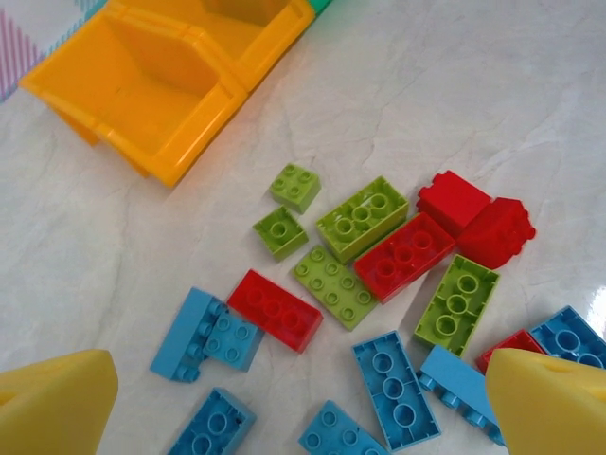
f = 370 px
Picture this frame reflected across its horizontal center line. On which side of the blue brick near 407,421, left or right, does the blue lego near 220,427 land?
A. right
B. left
B

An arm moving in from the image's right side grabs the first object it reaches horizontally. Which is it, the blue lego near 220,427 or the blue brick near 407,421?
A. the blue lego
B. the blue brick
B

